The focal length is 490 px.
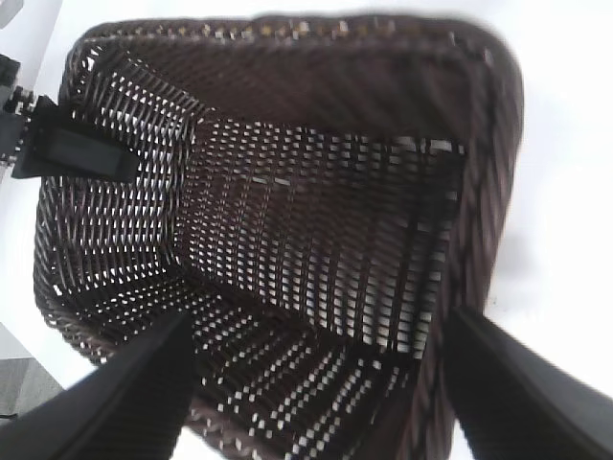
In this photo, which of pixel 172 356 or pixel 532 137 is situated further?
pixel 532 137

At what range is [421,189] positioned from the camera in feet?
0.971

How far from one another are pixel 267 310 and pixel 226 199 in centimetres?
9.1

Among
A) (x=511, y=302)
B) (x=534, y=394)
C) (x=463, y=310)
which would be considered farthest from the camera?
(x=511, y=302)

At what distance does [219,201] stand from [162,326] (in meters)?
0.265

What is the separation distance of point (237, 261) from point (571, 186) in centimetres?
21.9

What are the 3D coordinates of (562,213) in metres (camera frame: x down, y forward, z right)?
(-0.006, 0.281, 0.144)

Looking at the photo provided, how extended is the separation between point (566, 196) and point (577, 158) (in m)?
0.023

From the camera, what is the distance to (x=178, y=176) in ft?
1.255

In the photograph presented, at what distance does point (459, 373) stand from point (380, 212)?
0.655 ft

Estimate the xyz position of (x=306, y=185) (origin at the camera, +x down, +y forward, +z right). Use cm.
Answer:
(-2.6, 33.3, -0.3)

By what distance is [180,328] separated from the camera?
109 mm

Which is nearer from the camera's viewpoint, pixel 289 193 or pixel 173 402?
pixel 173 402

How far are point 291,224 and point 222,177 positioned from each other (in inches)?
2.93

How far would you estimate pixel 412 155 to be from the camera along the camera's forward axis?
30.1 centimetres

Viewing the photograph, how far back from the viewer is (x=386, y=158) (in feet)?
1.017

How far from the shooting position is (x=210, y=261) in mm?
360

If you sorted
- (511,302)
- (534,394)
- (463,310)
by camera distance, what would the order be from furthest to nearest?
(511,302) > (463,310) > (534,394)

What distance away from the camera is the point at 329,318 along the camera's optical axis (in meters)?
0.307

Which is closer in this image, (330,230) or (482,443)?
(482,443)

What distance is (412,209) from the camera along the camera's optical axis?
0.974 ft

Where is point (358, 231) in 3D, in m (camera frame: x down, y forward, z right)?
(0.006, 0.309, 0.030)

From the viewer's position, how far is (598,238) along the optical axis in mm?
271
